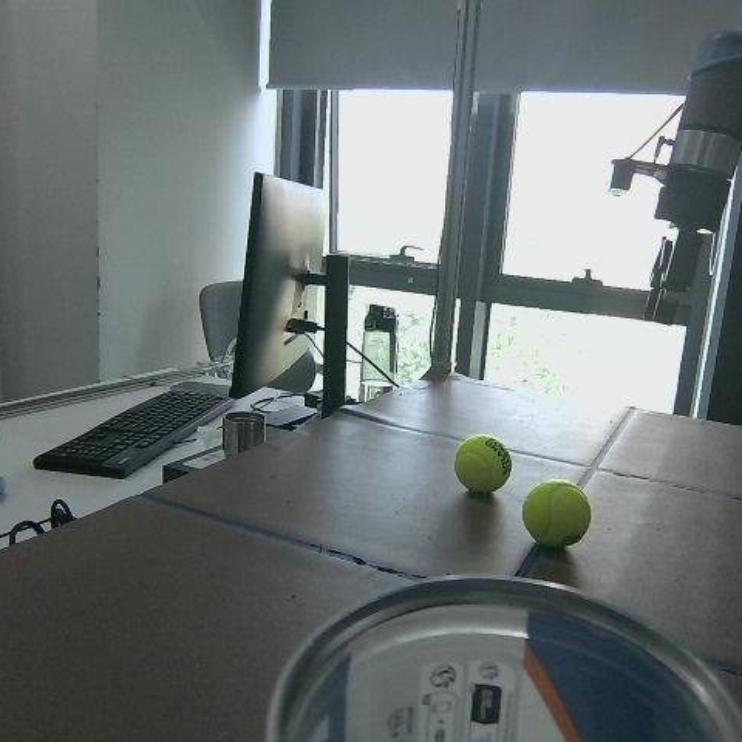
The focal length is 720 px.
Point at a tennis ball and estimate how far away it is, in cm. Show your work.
Position in the image: (557, 506)
Endpoints: (556, 479), (556, 546)
Apparent size = 546 - 479 = 67 px
Physical size ≈ 6.4 cm
Depth = focal length · physical size / apparent size = 720 · 6.4 / 67 = 68.8 cm
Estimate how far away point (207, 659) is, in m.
0.490
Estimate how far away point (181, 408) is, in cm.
135.2
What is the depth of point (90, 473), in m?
1.048
